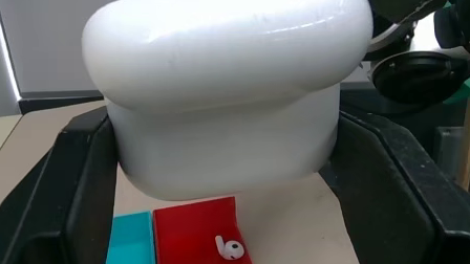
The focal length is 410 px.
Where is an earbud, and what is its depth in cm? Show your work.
Position in the image: (232, 250)
Edge pixels: (216, 245), (243, 254)
Apparent size = √((243 - 216)² + (254 - 245)²) = 28 px
Physical size ≈ 2.2 cm
Distance = focal length · physical size / apparent size = 410 · 2.2 / 28 = 32.2 cm
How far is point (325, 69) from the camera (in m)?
0.073
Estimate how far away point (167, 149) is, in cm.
8.8
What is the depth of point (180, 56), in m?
0.070
